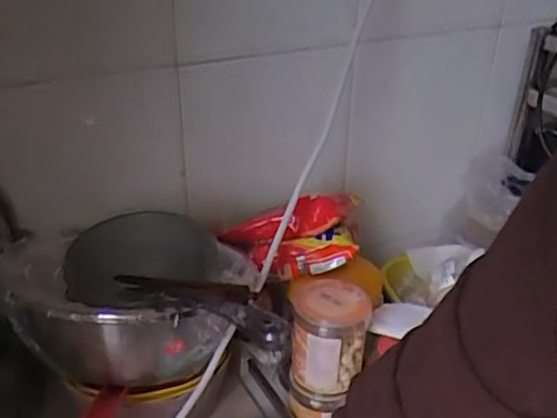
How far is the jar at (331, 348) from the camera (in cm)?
75.7
